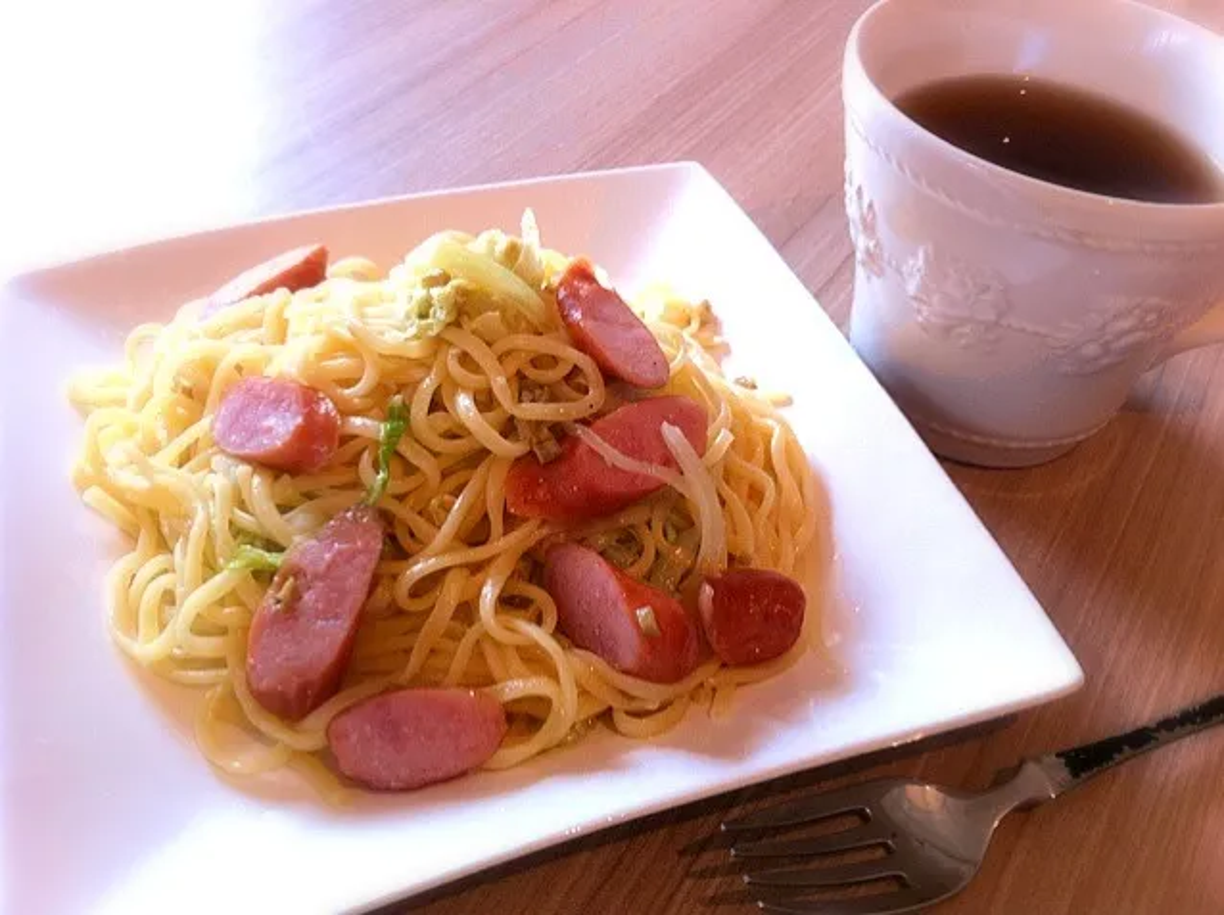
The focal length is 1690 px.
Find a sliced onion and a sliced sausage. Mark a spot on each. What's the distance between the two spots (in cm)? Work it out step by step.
Sliced onion: pixel (701, 499), depth ~ 38.6 cm
Sliced sausage: pixel (313, 614), depth ~ 35.7 cm
Gap in the image plane ~ 8.7 cm
Depth gap = 38.6 - 35.7 = 2.9 cm
Total distance = sqrt(gap in the image plane**2 + depth gap**2) = sqrt(8.7**2 + 2.9**2) = 9.2 cm
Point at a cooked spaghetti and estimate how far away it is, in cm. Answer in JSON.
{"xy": [428, 501], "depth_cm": 39.2}
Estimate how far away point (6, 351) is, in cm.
40.1
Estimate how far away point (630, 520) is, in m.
0.388
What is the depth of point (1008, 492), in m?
0.416
